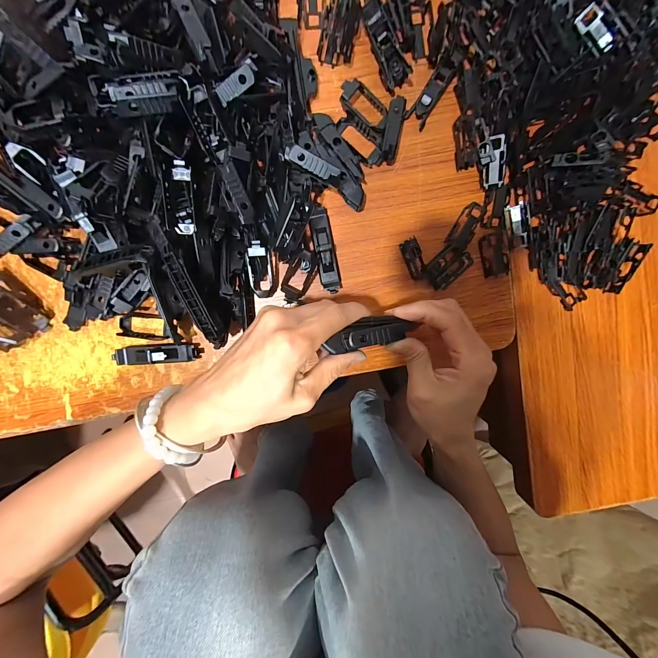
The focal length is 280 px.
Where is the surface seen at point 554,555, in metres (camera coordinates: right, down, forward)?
(0.395, 0.397, 0.497)

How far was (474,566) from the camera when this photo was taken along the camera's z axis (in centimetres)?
16.1

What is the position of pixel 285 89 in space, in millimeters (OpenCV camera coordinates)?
(-36, -199, 235)

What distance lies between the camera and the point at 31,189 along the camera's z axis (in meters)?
0.24

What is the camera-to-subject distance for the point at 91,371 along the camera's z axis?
11.10 inches

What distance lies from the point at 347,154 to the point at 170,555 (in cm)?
31.8

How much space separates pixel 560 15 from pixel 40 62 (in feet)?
1.31

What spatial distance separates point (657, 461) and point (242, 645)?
1.415 ft

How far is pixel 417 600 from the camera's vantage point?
0.477ft

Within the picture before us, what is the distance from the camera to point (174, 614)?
0.492ft

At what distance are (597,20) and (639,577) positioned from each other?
726 millimetres

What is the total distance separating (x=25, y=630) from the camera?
169 mm

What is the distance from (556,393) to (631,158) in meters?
0.23

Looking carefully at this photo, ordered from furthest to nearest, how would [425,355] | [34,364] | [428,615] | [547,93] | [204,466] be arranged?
[204,466]
[34,364]
[547,93]
[425,355]
[428,615]

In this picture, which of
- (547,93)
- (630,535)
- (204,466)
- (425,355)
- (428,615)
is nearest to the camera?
(428,615)

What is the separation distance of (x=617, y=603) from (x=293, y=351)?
2.133ft

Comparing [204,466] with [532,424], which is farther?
[204,466]

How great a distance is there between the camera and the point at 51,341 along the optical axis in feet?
0.91

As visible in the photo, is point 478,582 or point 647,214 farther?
point 647,214

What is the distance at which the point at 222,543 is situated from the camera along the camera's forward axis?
0.17 metres

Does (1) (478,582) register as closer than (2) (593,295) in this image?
Yes

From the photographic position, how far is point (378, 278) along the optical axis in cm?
27.5

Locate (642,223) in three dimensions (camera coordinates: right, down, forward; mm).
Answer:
(307, -103, 277)
